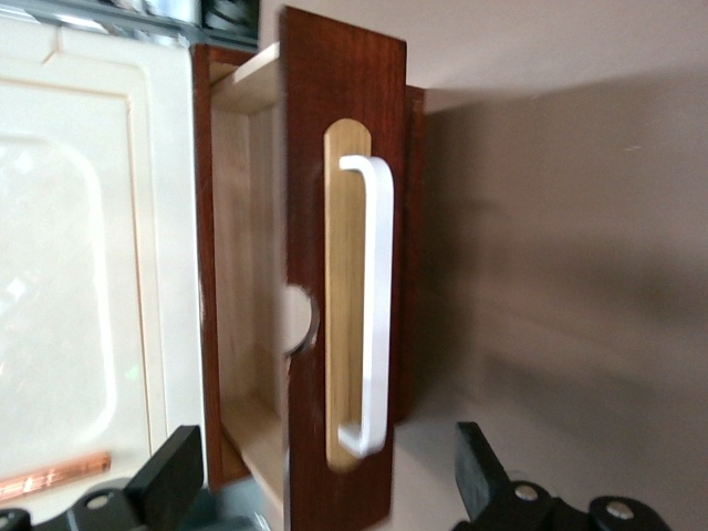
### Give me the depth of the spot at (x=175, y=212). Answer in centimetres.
30.2 centimeters.

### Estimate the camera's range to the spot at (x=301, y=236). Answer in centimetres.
22.8 centimeters.

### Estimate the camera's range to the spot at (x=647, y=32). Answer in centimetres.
23.0 centimeters.

